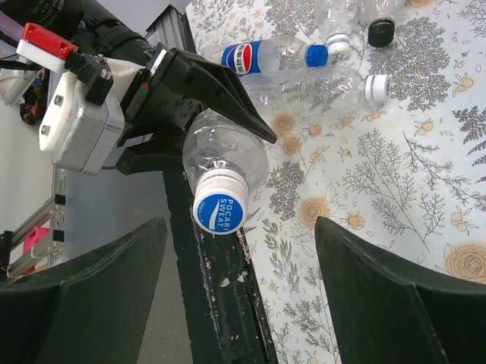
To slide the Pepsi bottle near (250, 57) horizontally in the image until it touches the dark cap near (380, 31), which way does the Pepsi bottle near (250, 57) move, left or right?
right
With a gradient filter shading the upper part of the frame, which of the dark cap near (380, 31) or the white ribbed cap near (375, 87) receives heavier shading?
the dark cap
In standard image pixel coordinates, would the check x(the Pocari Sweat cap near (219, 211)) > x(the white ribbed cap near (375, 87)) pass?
no
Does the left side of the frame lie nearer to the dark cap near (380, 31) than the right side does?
no
